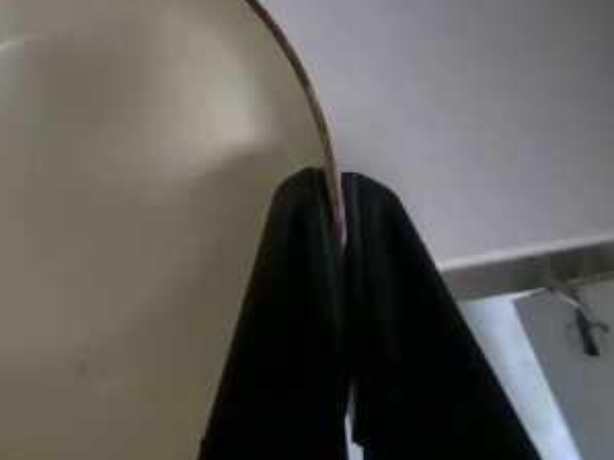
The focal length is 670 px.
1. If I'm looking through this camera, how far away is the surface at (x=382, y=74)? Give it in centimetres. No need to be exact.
I'd say 18 cm.
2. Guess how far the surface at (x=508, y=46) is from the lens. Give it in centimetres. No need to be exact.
Maybe 18 cm.
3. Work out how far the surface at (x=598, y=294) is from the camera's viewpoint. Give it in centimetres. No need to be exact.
Roughly 33 cm from the viewpoint.
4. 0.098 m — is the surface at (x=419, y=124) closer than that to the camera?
No.
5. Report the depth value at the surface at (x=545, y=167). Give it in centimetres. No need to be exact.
Somewhere near 18 cm.
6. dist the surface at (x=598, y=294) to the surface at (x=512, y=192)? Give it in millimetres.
Close to 171 mm.
